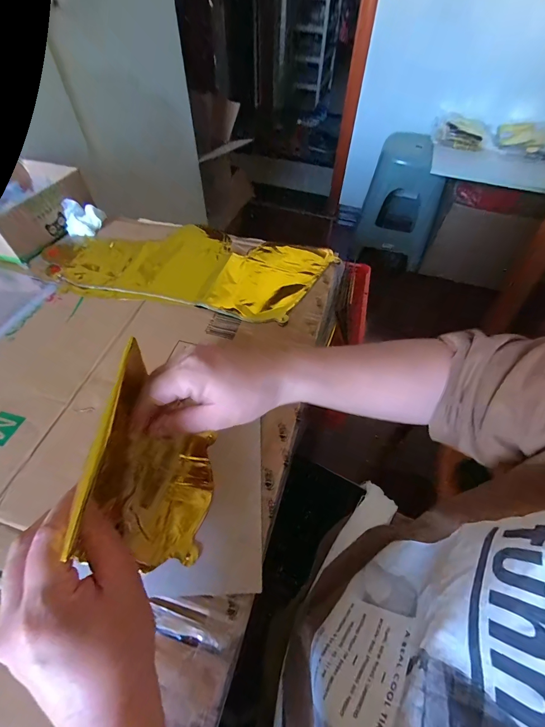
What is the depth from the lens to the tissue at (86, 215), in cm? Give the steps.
Edge pixels: (63, 216), (106, 216)
True size parallel to the image plane ≈ 7.0 cm
Size in pixels = 106 - 63 = 43 px
Focal length ≈ 320 px
Depth = focal length * true size / size in pixels = 320 * 7.0 / 43 = 52.1 cm
